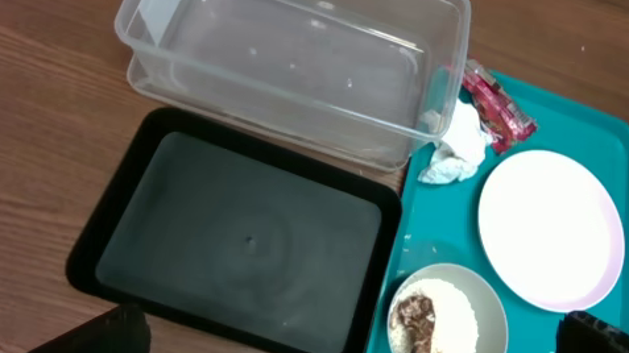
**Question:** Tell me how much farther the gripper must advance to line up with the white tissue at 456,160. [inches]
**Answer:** 14 inches.

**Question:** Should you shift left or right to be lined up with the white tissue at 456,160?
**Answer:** Right.

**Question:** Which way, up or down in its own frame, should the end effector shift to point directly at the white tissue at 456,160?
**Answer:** Down.

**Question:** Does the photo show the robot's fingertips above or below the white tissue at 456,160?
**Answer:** Below.

